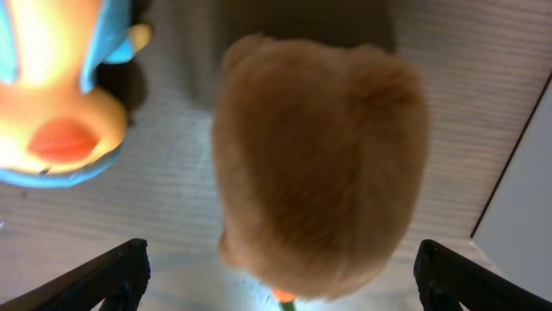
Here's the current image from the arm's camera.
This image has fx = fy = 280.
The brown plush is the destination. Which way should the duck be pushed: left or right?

right

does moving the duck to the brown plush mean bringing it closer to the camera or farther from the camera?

closer

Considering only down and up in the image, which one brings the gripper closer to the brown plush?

up

